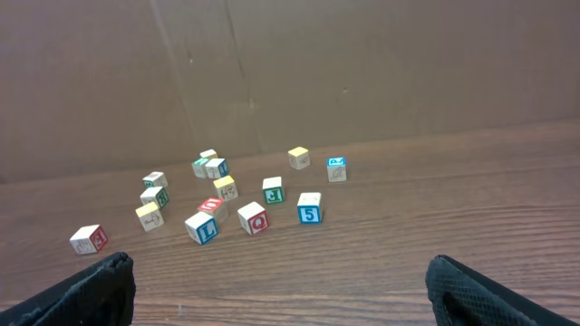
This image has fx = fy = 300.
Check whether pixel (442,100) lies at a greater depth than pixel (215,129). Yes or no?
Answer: No
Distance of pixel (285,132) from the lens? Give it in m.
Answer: 0.628
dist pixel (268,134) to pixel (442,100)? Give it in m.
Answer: 0.350
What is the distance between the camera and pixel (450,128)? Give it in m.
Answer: 0.577
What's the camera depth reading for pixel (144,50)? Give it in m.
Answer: 0.588
